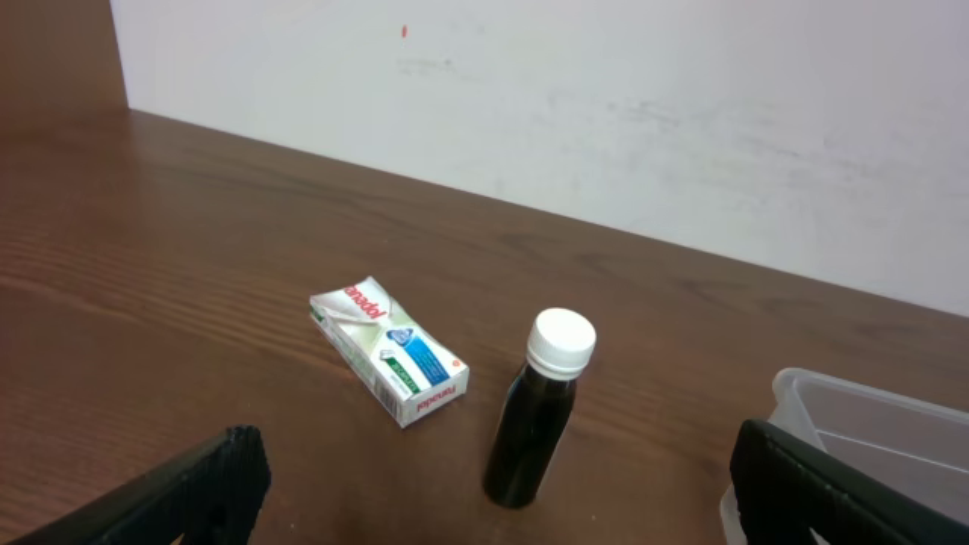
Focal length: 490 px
### Please provide the x, y, z coordinates, in inches, of the smooth white Panadol packet in a frame centered at the closed fingertips of the gripper and aligned with the camera (x forward, y left, z up).
(7.9, 1.8, -0.9)

